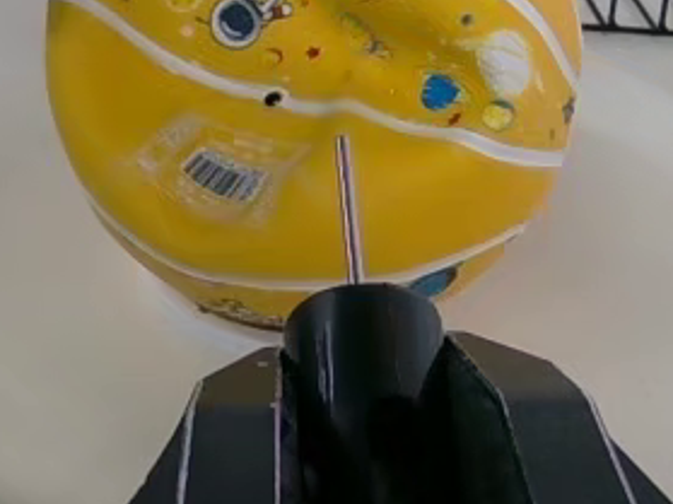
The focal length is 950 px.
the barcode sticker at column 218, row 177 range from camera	27.4 cm
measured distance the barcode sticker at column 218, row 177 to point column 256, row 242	2.3 cm
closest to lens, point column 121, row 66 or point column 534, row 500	point column 534, row 500
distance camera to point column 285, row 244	26.6 cm
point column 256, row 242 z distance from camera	26.7 cm
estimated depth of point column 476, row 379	8.4 cm
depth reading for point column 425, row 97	26.8 cm
